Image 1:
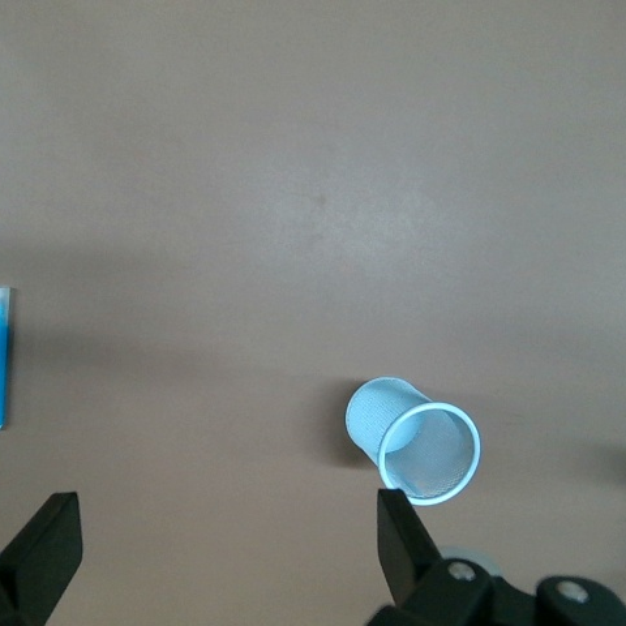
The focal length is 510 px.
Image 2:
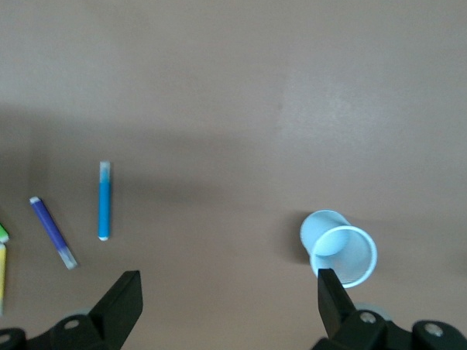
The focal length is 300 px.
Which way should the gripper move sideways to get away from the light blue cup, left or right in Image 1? Left.
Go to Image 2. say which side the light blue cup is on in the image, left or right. Right.
